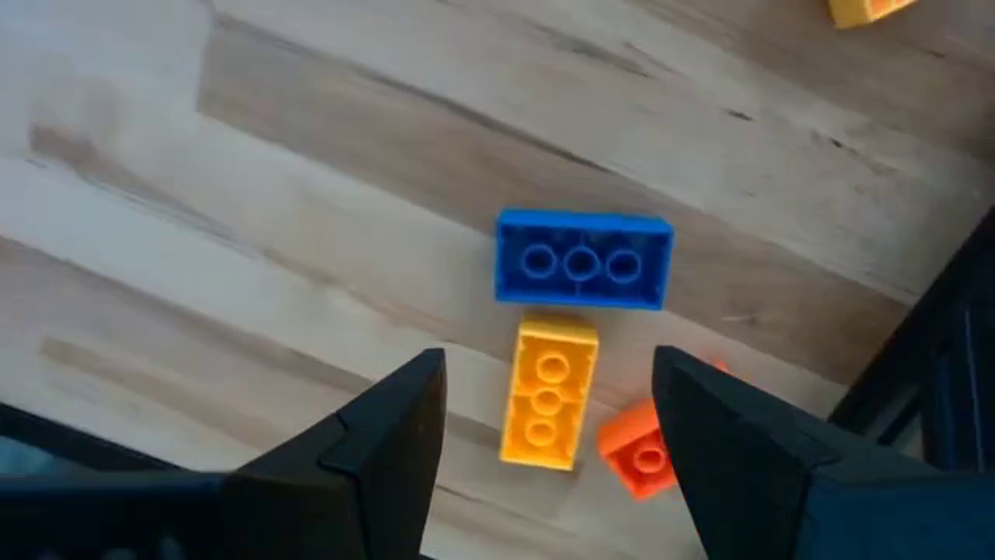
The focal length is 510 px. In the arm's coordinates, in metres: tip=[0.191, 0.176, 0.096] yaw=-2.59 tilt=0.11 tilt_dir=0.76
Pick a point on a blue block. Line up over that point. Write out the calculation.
Blue block: pixel (583, 262)
Spot straight below the gripper: (559, 248)
Gap right in the image ≈ 0.009 m
Gap up in the image ≈ -0.006 m
Image right, in the arm's axes = (cos(yaw), sin(yaw)) = (cos(-2.59), sin(-2.59)) = (-0.852, -0.524)
Image up, in the arm's axes = (-sin(yaw), cos(yaw)) = (0.524, -0.852)
Move = gap right × image right + gap up × image up = 0.009 × (-0.852, -0.524) + (-0.006) × (0.524, -0.852) = (-0.011, 0.000) m
New position = tip + move = (0.191, 0.176) + (-0.011, 0.000) = (0.180, 0.176) m
Distance to move = √((-0.011)² + 0.000²) = 0.011 m
Lined up before the move (within 0.02 m)? 0.011 < 0.02, so yes
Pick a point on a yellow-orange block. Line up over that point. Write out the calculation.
Yellow-orange block: pixel (548, 392)
Spot straight below the gripper: (559, 248)
Gap right in the image ≈ -0.002 m
Gap up in the image ≈ -0.064 m
Image right, in the arm's axes = (cos(yaw), sin(yaw)) = (cos(-2.59), sin(-2.59)) = (-0.852, -0.524)
Image up, in the arm's axes = (-sin(yaw), cos(yaw)) = (0.524, -0.852)
Move = gap right × image right + gap up × image up = -0.002 × (-0.852, -0.524) + (-0.064) × (0.524, -0.852) = (-0.032, 0.056) m
New position = tip + move = (0.191, 0.176) + (-0.032, 0.056) = (0.159, 0.232) m
Distance to move = √((-0.032)² + 0.056²) = 0.064 m
Lined up before the move (within 0.02 m)? 0.064 ≥ 0.02, so no
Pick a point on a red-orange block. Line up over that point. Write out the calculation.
Red-orange block: pixel (641, 448)
Spot straight below the gripper: (559, 248)
Gap right in the image ≈ 0.039 m
Gap up in the image ≈ -0.092 m
Image right, in the arm's axes = (cos(yaw), sin(yaw)) = (cos(-2.59), sin(-2.59)) = (-0.852, -0.524)
Image up, in the arm's axes = (-sin(yaw), cos(yaw)) = (0.524, -0.852)
Move = gap right × image right + gap up × image up = 0.039 × (-0.852, -0.524) + (-0.092) × (0.524, -0.852) = (-0.081, 0.058) m
New position = tip + move = (0.191, 0.176) + (-0.081, 0.058) = (0.110, 0.234) m
Distance to move = √((-0.081)² + 0.058²) = 0.100 m
Lined up before the move (within 0.02 m)? 0.100 ≥ 0.02, so no
